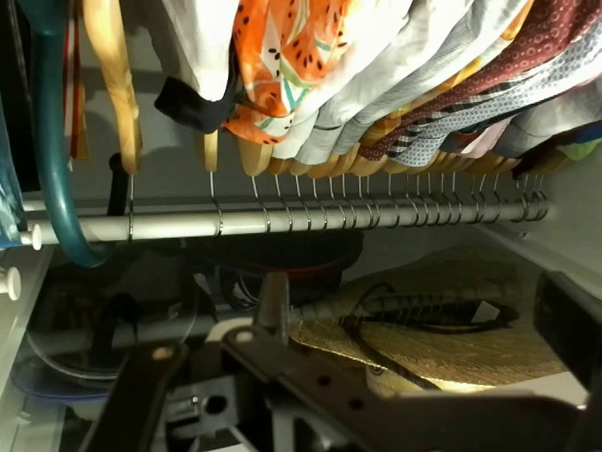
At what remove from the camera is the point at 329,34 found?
310mm

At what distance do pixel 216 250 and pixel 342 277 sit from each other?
17.9 centimetres

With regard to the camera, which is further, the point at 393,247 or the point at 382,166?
the point at 393,247

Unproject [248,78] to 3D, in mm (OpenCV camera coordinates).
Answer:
(-46, -128, 404)

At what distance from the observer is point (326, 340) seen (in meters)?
0.53

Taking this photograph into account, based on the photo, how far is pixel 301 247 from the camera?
2.035 ft

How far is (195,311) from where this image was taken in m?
0.52

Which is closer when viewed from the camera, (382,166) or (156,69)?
(382,166)

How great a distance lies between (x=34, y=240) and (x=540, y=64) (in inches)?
14.38

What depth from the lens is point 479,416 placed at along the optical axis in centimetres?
8.6

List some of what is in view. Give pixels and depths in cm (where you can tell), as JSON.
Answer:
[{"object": "white t-shirt", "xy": [198, 44], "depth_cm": 31.1}, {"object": "straw hat", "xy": [452, 333]}, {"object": "white rail", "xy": [188, 224], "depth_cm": 48.6}, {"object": "teal ring", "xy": [54, 157]}]

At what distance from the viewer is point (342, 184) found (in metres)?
0.55

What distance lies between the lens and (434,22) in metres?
0.28

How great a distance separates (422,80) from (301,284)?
0.35m

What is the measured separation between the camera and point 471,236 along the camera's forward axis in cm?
72.2

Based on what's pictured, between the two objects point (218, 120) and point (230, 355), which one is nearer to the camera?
point (230, 355)

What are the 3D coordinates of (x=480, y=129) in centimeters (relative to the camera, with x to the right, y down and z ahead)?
(18.3, -9.8, 46.0)

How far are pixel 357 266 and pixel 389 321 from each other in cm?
12.8
